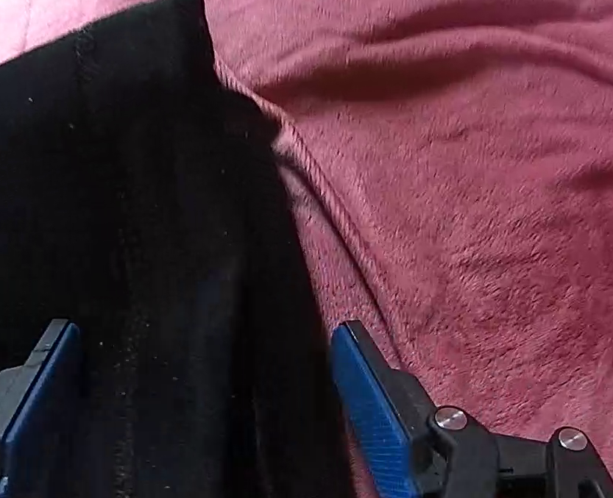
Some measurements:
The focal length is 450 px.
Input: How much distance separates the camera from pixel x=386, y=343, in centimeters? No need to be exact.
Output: Depth: 14 cm.
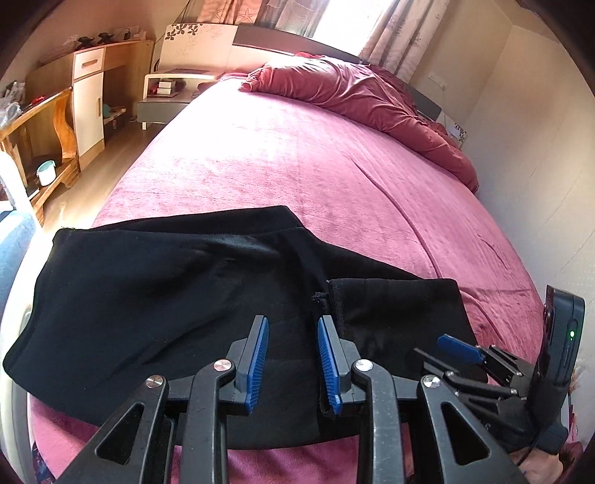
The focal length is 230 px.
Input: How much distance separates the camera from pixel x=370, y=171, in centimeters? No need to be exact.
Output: Depth: 52 cm.
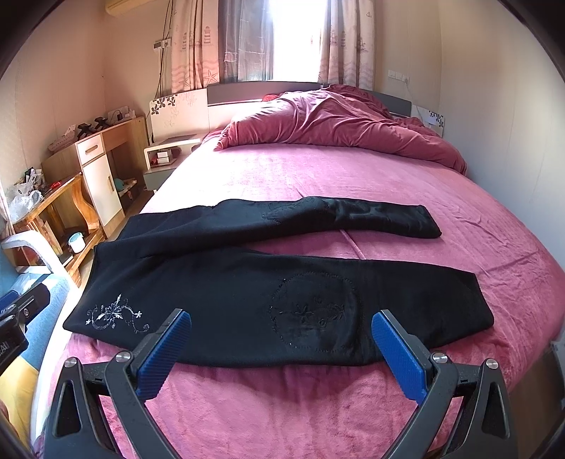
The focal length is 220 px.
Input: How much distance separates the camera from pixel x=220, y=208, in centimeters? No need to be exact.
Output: Depth: 48 cm.
